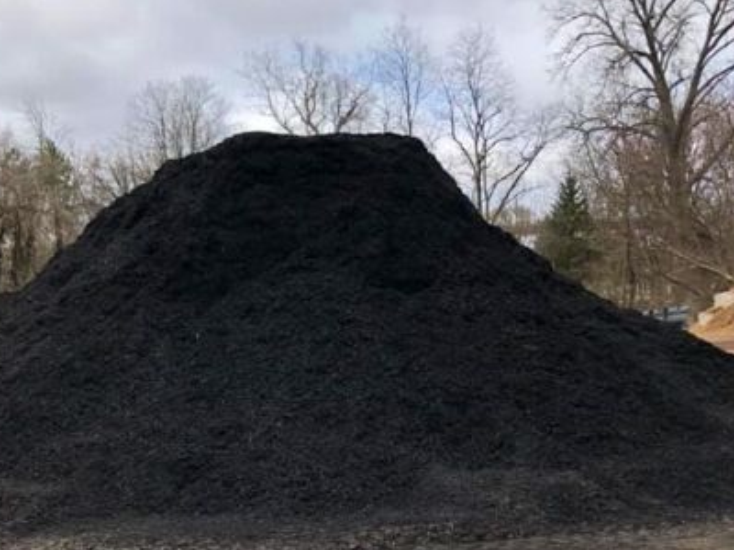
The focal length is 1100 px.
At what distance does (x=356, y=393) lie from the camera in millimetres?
7822

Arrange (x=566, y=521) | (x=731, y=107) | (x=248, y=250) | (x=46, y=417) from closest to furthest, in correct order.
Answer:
1. (x=566, y=521)
2. (x=46, y=417)
3. (x=248, y=250)
4. (x=731, y=107)

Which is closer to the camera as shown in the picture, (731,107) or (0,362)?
(0,362)

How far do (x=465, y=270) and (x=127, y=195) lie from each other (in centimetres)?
377

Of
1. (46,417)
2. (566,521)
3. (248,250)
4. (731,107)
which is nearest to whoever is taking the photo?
(566,521)

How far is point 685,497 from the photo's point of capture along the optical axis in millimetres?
7100

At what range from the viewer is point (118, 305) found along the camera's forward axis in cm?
909

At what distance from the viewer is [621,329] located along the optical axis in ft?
33.6

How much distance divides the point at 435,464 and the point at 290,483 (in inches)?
38.5

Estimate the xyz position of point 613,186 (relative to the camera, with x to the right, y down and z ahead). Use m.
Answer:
(12.42, -4.49, 55.53)

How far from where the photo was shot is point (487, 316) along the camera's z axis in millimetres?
9065

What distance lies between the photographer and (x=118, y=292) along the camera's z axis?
925cm

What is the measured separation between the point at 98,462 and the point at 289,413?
51.9 inches

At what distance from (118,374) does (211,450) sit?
1327mm

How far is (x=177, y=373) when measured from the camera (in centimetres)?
815

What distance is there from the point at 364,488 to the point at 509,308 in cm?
283

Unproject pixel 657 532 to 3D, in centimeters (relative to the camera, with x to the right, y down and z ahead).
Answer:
(167, 148, 642)

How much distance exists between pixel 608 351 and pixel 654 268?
47315mm

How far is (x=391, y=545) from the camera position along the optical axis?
6.12 meters

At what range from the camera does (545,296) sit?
998 centimetres

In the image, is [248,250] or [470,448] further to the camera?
[248,250]

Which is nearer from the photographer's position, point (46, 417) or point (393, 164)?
point (46, 417)

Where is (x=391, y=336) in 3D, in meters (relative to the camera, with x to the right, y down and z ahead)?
(0.19, 0.47, 8.43)
